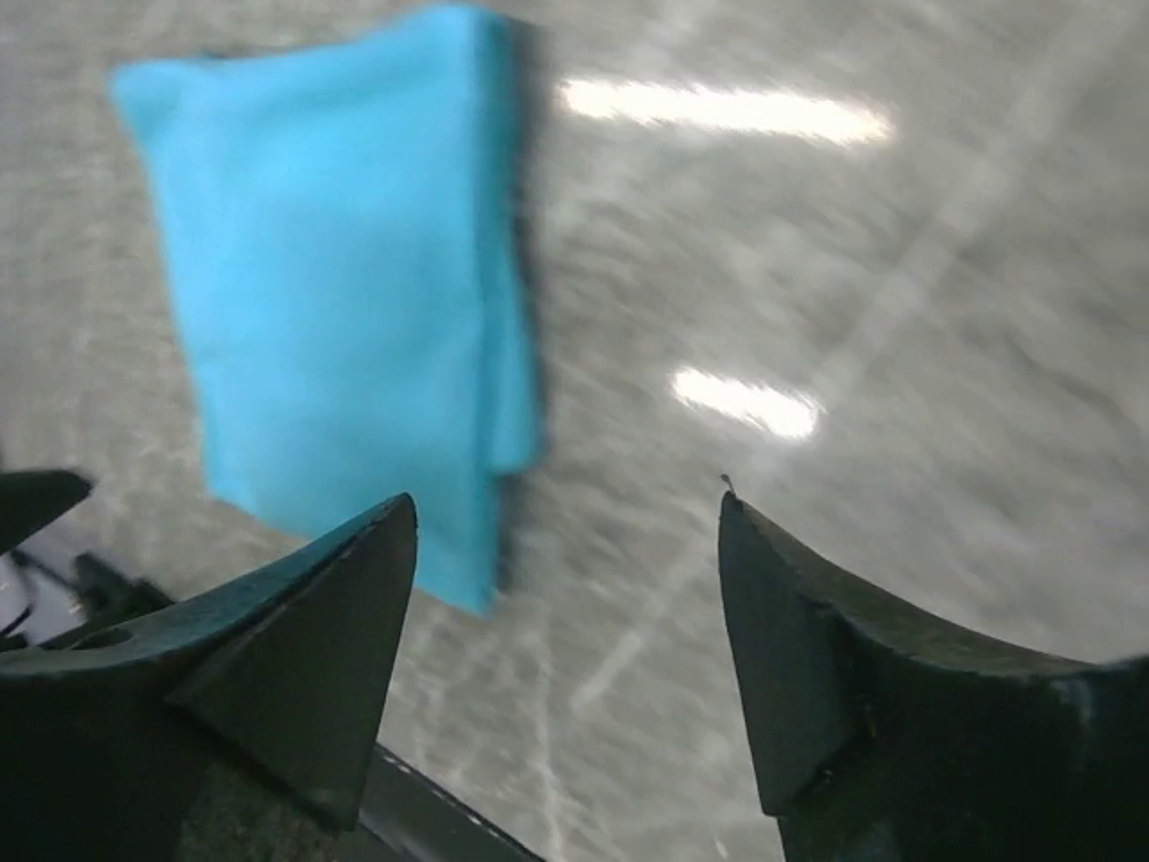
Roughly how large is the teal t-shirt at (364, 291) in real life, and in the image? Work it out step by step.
Actual size ≈ 22.8 cm
Endpoints: (318, 45), (421, 588)
Size in pixels = √((421 - 318)² + (588 - 45)²) = 553 px
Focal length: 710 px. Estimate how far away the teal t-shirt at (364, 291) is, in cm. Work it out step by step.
Depth = focal length · actual size / size in pixels = 710 · 22.8 / 553 = 29.3 cm
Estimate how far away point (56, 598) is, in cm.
61.5
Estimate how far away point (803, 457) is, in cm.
23.1
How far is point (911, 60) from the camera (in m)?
0.188
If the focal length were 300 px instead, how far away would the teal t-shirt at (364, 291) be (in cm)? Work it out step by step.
Depth = focal length · actual size / size in pixels = 300 · 22.8 / 553 = 12.4 cm
